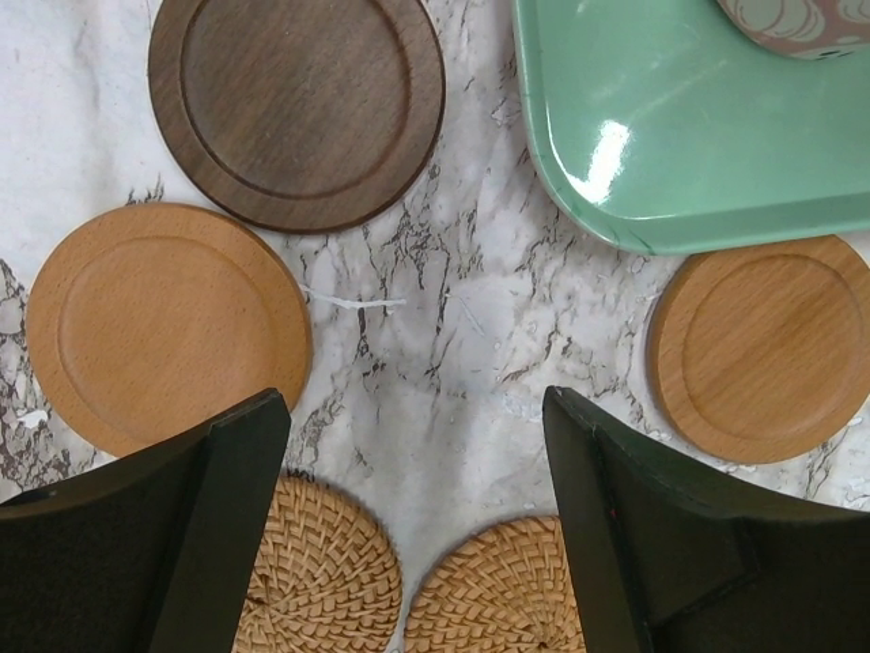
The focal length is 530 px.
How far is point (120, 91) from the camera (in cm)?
16.5
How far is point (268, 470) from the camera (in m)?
0.132
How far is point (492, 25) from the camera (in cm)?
17.0
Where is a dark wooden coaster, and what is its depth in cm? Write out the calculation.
Location: (297, 102)
Endpoints: (155, 116), (442, 116)
Apparent size = 442 - 155 = 287 px
Actual size ~ 8.8 cm
Depth = focal length * actual size / apparent size = 530 * 8.8 / 287 = 16.3 cm
